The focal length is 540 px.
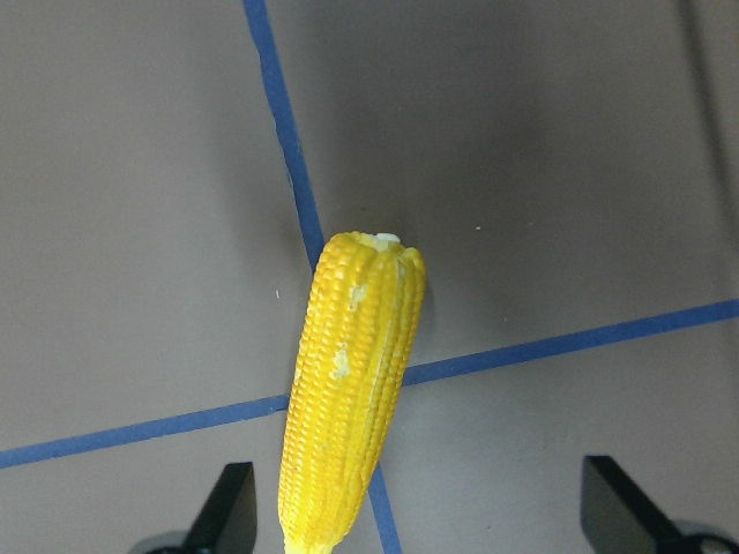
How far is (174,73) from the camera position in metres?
0.25

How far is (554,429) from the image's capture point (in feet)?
0.95

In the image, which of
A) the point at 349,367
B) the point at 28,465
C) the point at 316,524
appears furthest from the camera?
the point at 28,465

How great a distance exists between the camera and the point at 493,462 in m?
0.29

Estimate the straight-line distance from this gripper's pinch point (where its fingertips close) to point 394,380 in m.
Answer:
0.08

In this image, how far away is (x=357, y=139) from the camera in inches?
10.18

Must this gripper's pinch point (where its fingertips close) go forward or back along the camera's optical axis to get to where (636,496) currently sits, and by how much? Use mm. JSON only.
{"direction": "back", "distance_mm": 39}

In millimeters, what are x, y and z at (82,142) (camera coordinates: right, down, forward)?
(-140, -66, 259)

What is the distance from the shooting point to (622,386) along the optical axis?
28.4 cm

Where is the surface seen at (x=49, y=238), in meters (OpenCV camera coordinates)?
(-0.162, -0.021, 0.268)

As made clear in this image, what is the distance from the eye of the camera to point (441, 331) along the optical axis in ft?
0.91

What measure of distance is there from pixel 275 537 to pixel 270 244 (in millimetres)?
168

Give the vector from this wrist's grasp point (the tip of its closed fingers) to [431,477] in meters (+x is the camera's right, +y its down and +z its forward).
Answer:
(0.020, 0.052, 0.136)

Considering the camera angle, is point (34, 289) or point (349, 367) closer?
point (349, 367)

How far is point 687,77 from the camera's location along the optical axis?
252mm

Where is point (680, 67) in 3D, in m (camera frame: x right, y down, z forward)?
(0.145, -0.100, 0.251)

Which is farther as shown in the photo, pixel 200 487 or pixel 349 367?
pixel 200 487

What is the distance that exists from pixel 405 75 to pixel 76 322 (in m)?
0.21

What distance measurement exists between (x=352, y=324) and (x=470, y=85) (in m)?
0.13

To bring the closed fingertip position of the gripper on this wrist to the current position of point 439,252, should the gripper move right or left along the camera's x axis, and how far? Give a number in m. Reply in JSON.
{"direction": "right", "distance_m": 0.021}

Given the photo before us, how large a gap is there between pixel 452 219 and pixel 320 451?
0.417 feet

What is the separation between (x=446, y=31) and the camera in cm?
24.8

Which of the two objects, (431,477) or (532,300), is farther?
(431,477)

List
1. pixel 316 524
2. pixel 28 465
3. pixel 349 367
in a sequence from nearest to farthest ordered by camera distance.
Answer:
pixel 349 367 → pixel 316 524 → pixel 28 465

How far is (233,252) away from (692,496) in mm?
283

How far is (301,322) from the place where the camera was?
278 millimetres

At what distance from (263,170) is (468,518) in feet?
0.72
